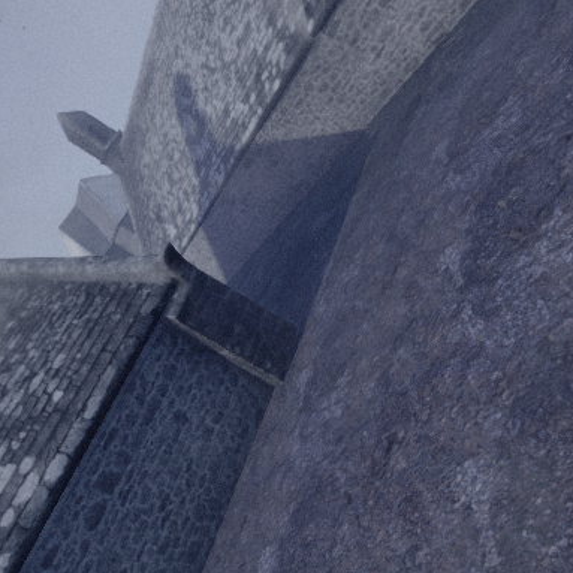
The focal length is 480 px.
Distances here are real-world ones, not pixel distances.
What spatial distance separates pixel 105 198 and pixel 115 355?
30868 mm

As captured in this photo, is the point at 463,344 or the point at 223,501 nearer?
the point at 463,344

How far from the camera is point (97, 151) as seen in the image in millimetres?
29439

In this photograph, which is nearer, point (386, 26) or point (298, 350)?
point (298, 350)

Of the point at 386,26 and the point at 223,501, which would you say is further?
the point at 386,26

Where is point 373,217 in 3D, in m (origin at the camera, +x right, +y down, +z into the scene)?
(1.69, -1.33, 10.32)

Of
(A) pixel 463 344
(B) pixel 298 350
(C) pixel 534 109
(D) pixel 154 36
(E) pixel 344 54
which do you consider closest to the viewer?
(A) pixel 463 344

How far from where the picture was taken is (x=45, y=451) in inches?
288

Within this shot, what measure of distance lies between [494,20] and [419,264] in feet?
20.7

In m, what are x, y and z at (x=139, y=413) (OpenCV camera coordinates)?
(-2.64, 2.28, 8.08)

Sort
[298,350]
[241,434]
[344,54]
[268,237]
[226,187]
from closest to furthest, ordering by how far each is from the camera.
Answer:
1. [241,434]
2. [298,350]
3. [344,54]
4. [226,187]
5. [268,237]

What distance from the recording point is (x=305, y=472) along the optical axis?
6516 millimetres

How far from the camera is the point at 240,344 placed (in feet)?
30.3

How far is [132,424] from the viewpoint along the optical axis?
26.1 feet

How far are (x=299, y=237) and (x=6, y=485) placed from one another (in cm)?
1090

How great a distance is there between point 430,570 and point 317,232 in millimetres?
10627

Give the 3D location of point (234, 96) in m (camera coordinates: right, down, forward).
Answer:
(-1.99, -6.61, 17.89)

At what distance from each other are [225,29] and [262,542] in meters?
17.0

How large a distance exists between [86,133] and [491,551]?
100 feet

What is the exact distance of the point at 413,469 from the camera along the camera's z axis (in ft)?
15.6

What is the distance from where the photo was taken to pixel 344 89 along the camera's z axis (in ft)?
50.3

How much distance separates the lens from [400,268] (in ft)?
25.5

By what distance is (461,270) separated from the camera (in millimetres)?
6236
